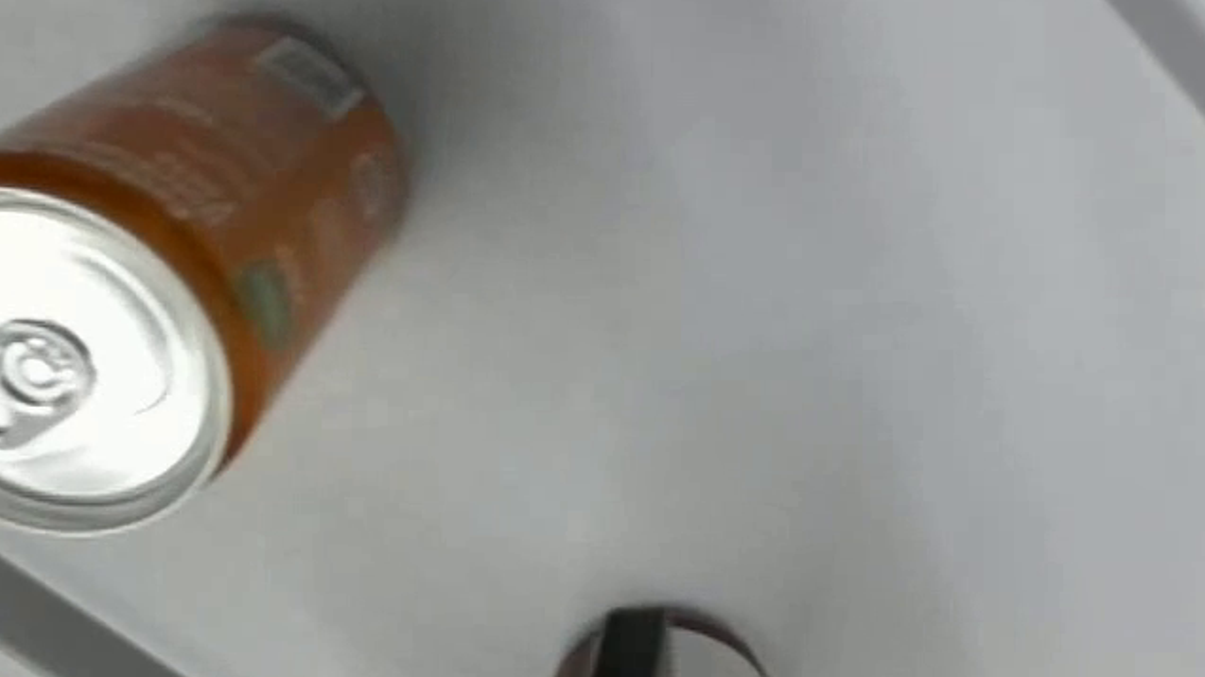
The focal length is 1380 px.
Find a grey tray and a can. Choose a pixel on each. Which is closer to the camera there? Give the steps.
Grey tray: pixel (918, 324), depth: about 30.2 cm
Can: pixel (95, 277), depth: about 18.6 cm
Compare the depths: 18.6 < 30.2
Closer: can
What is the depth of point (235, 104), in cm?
22.7
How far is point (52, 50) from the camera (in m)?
0.272
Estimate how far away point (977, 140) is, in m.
0.282
